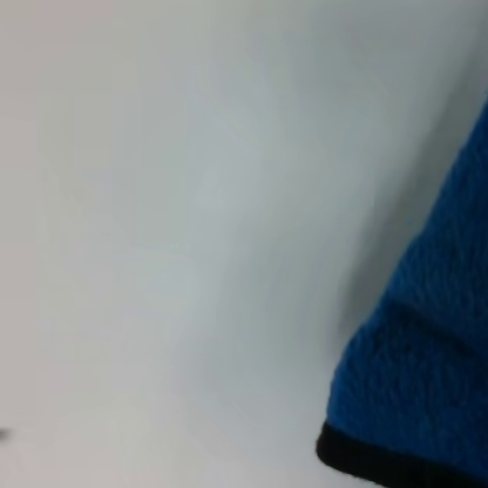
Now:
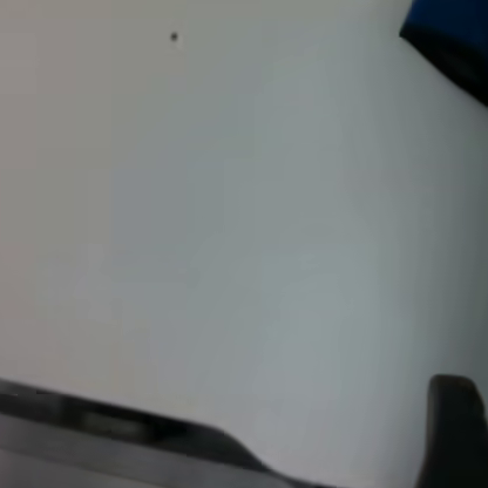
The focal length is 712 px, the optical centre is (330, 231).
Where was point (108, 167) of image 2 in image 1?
out of view
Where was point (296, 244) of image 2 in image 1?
out of view
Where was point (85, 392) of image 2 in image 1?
out of view
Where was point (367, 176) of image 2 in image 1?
out of view
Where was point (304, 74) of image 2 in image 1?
out of view
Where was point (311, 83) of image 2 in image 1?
out of view
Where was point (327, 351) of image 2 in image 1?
out of view
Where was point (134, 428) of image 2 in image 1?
out of view
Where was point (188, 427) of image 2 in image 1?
out of view
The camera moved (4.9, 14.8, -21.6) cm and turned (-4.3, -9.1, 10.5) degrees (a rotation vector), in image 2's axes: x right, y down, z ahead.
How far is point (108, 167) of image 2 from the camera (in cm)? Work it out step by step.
In image 1: out of view, so can't triangulate
Depth by eye ~ 41.7 cm
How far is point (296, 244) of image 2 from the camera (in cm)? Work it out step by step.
In image 1: out of view, so can't triangulate
Depth by eye ~ 42.5 cm
